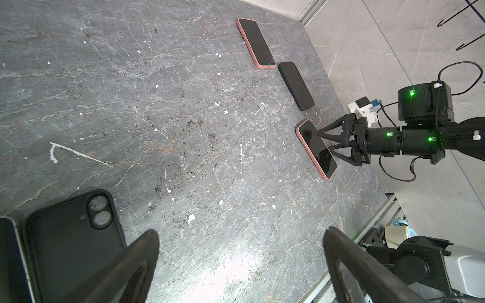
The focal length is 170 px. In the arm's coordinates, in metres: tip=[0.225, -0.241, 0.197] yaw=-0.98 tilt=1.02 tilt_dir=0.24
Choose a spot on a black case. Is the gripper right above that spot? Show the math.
Black case: pixel (69, 248)
Spot straight below the gripper: (178, 238)
Gap right in the image ≈ -0.113 m
Gap up in the image ≈ -0.009 m
Image right, in the arm's axes = (cos(yaw), sin(yaw)) = (cos(-0.98), sin(-0.98)) = (0.557, -0.830)
Image up, in the arm's axes = (-sin(yaw), cos(yaw)) = (0.830, 0.557)
Move = gap right * image right + gap up * image up = -0.113 * (0.557, -0.830) + (-0.009) * (0.830, 0.557) = (-0.070, 0.089) m
New position = tip + move = (0.225, -0.241) + (-0.070, 0.089) = (0.155, -0.152) m
Length of the move = sqrt((-0.070)^2 + 0.089^2) = 0.113 m
Lined up (within 0.02 m)? 0.113 >= 0.02, so no
